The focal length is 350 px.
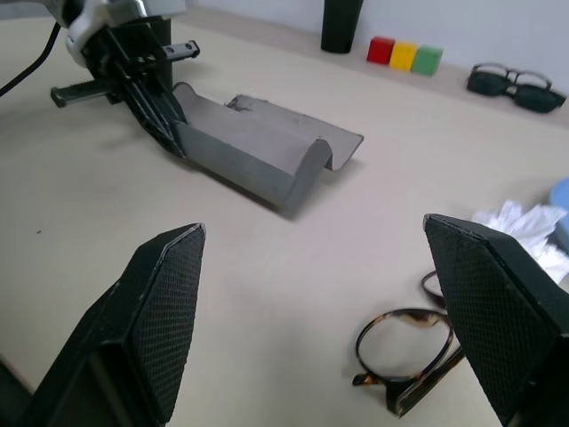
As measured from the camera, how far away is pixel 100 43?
29.0 centimetres

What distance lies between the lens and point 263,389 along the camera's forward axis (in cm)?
17.4

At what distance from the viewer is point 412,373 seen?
0.190 m

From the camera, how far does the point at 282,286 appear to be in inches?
8.91

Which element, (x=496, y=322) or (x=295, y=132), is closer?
(x=496, y=322)

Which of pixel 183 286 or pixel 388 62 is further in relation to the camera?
pixel 388 62

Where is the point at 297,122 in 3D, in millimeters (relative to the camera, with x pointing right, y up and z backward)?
(16, 94, -365)

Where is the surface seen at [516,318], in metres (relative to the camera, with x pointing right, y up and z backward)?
(0.042, -0.019, -0.063)

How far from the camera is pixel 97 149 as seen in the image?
1.054 ft

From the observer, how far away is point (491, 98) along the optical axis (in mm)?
571

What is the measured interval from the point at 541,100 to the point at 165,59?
54.4 centimetres

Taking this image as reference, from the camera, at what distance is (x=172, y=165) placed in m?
0.316

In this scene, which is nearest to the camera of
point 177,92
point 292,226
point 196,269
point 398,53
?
point 196,269

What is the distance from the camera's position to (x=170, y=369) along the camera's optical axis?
0.071m

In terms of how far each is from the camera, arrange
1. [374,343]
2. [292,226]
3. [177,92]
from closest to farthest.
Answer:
[374,343] → [292,226] → [177,92]

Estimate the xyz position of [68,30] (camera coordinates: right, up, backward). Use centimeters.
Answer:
(-17.8, 15.3, -29.2)

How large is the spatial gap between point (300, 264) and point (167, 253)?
0.173 meters

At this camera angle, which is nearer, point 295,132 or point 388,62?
point 295,132

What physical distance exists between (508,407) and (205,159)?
271 millimetres

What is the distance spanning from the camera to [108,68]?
300 millimetres

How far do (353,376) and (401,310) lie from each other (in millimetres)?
54

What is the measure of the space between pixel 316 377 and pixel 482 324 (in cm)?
12.9

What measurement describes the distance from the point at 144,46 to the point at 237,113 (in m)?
0.102
